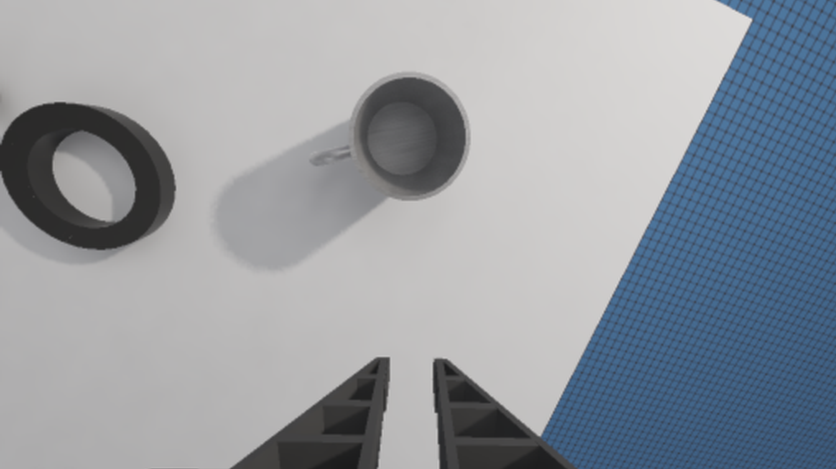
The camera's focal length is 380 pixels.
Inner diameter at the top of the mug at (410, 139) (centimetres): 7 cm
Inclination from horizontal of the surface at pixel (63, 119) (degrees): 0°
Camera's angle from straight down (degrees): 15°
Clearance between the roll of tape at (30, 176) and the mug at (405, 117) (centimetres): 13 cm
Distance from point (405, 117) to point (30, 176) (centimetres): 30 cm
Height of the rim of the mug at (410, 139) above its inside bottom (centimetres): 9 cm
